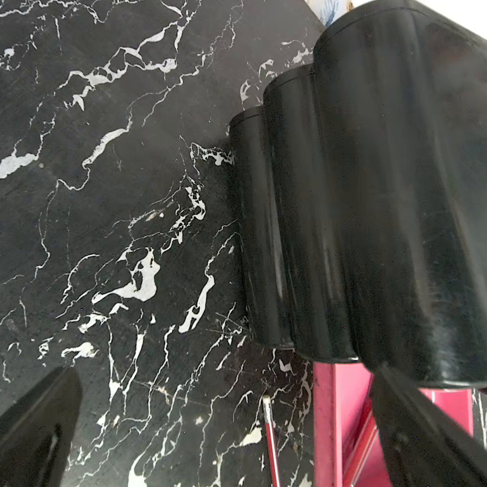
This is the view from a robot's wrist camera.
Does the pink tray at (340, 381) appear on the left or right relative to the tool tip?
right

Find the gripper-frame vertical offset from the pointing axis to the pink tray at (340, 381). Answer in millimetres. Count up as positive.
-109

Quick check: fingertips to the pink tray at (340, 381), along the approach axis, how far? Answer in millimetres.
79

